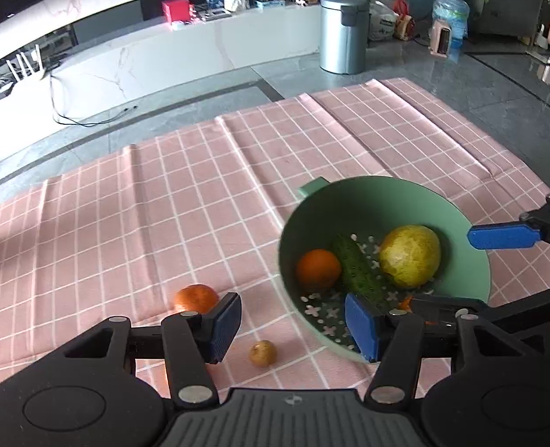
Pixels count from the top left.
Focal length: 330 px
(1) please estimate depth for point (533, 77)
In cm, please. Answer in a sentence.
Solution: Relative to the camera, point (533, 77) sits at a depth of 173.7 cm.
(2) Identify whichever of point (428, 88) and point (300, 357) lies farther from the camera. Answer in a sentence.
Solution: Between point (428, 88) and point (300, 357), the more distant from the lens is point (428, 88).
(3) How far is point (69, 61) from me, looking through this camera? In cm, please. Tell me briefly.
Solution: Point (69, 61) has a depth from the camera of 127.9 cm.
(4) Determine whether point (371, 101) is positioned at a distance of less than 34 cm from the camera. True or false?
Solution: false
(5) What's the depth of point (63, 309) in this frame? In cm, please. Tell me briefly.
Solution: The photo places point (63, 309) at a depth of 33.2 cm.
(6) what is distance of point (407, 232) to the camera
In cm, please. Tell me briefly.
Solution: The distance between the lens and point (407, 232) is 30.7 cm.
